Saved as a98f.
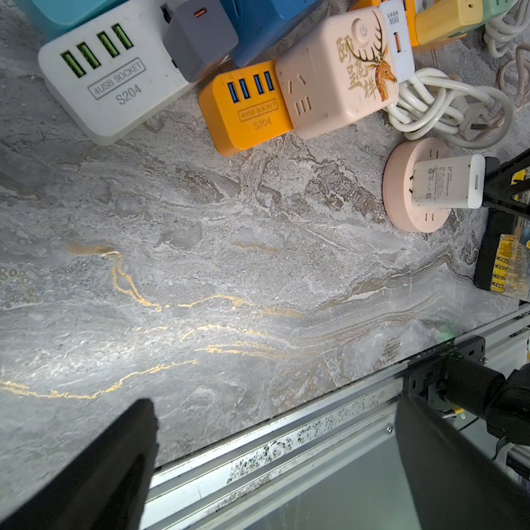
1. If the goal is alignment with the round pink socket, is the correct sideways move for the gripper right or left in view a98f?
right
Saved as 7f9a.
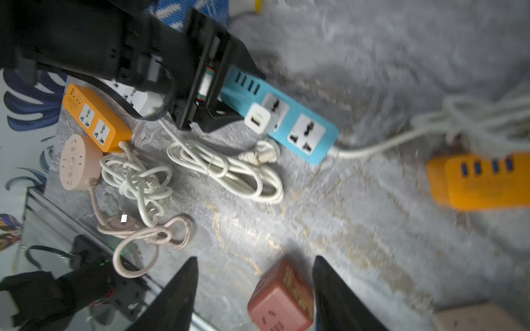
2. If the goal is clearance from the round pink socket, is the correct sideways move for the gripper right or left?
right
